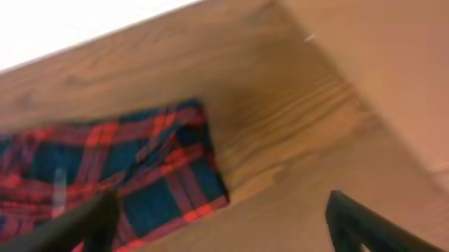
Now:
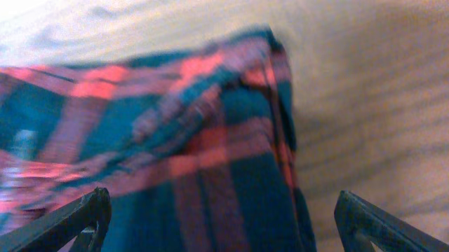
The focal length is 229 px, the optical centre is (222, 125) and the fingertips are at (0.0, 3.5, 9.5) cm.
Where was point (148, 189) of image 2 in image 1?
[152, 182]
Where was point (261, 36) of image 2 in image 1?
[194, 106]
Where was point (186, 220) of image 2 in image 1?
[174, 191]
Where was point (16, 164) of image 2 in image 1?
[60, 188]
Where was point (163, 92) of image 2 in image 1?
[146, 136]
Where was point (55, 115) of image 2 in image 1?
[78, 156]
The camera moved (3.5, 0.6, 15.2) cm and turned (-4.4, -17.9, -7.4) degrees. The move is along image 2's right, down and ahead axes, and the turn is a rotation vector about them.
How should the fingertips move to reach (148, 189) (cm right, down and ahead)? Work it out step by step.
In image 1: (152, 182)
Lens distortion: small
Without the rotation = (152, 182) rotated by (4.4, 17.9, 7.4) degrees = (221, 157)
Disparity in x = 221 - 148 = 73 px
Pixels from centre = 221 - 222 = -1 px
Depth = (focal length * move right - pixels from centre * move ahead) / disparity = (229 * 3.5 - (-1) * 15.2) / 73 = (801.5 - (-15.2)) / 73 = 816.7 / 73 = 11.2 cm
Right of the camera = (x - centre x) * depth / focal length = (148 - 222) * 11.2 / 229 = -3.6 cm
Down from the camera = (y - centre y) * depth / focal length = (189 - 125) * 11.2 / 229 = 3.1 cm
Offset = (right, down, depth) - fingertips = (-3.6, 3.1, 11.2) - (0.0, 3.5, 9.5) = (-3.6, -0.4, 1.7) cm
Is that point where the fingertips would close? no
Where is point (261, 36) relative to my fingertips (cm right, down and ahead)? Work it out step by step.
In image 1: (194, 106)
Lens distortion: small
Without the rotation = (194, 106) rotated by (4.4, 17.9, 7.4) degrees = (270, 89)
Disparity in y = 89 - 36 = 53 px
Pixels from centre = 89 - 125 = -36 px
Depth = (focal length * move down - pixels from centre * move ahead) / disparity = (229 * 0.6 - (-36) * 15.2) / 53 = (137.4 - (-547.2)) / 53 = 684.6 / 53 = 12.9 cm
Right of the camera = (x - centre x) * depth / focal length = (261 - 222) * 12.9 / 229 = 2.2 cm
Down from the camera = (y - centre y) * depth / focal length = (36 - 125) * 12.9 / 229 = -5.0 cm
Offset = (right, down, depth) - fingertips = (2.2, -5.0, 12.9) - (0.0, 3.5, 9.5) = (2.2, -8.5, 3.4) cm
Is that point where the fingertips would close? no
